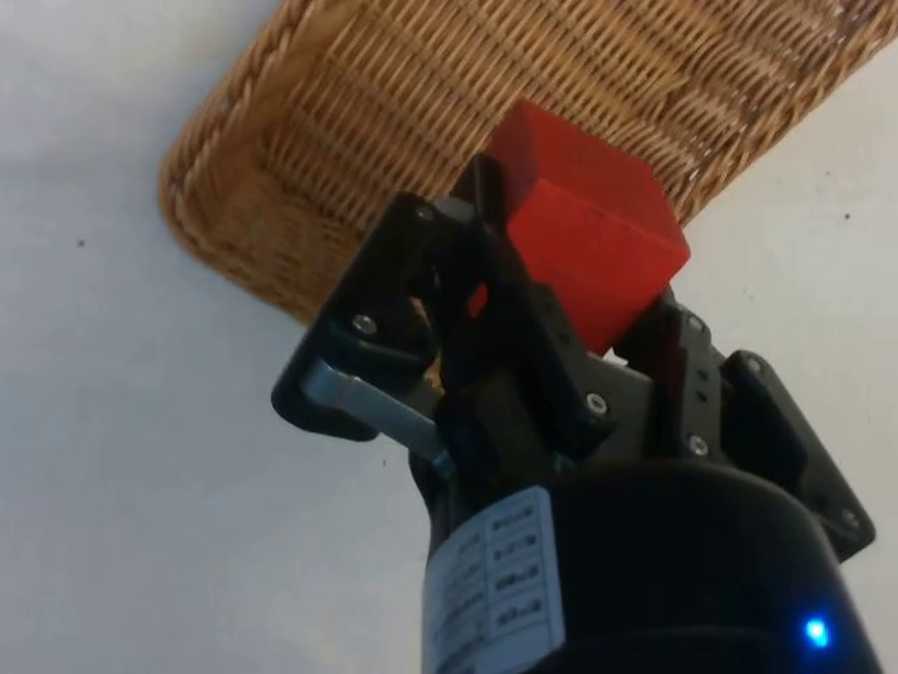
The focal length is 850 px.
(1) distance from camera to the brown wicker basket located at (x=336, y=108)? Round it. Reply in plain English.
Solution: The camera is 38 centimetres from the brown wicker basket located at (x=336, y=108).
